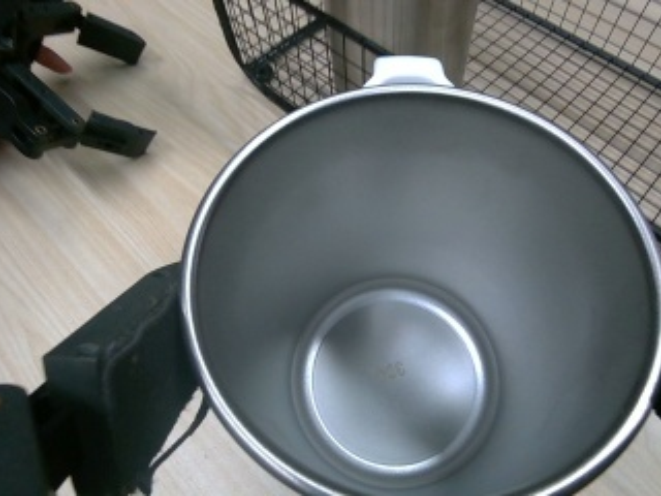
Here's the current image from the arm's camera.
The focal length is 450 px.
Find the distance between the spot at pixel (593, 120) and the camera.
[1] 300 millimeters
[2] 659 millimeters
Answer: [1] 300 millimeters
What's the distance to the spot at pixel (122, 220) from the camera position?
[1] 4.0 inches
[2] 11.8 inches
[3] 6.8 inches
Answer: [2] 11.8 inches
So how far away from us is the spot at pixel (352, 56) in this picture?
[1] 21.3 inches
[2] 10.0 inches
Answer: [2] 10.0 inches
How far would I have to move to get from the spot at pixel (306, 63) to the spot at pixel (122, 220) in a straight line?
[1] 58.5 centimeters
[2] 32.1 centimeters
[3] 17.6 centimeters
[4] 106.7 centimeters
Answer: [3] 17.6 centimeters
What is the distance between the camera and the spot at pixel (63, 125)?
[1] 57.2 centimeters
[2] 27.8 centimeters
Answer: [2] 27.8 centimeters
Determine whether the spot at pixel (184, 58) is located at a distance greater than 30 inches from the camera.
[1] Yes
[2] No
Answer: [2] No
